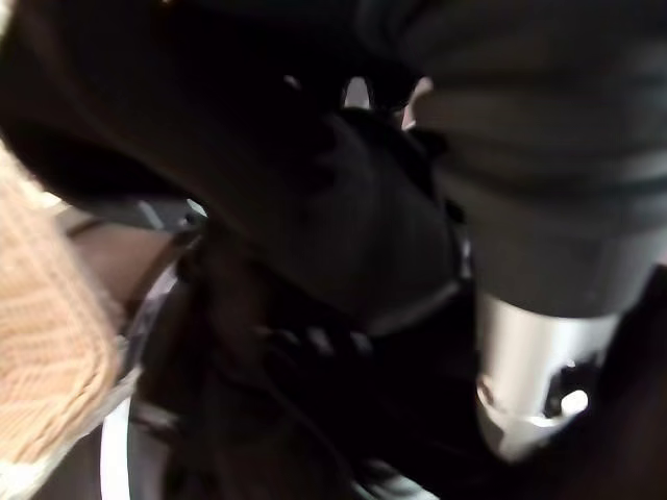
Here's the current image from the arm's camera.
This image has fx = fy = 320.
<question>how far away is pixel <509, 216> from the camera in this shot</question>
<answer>0.064 metres.</answer>
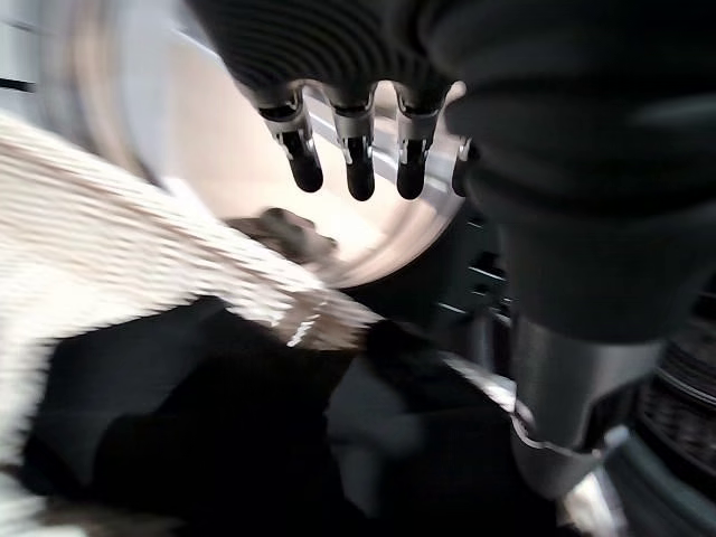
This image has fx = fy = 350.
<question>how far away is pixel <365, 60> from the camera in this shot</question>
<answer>0.074 metres.</answer>
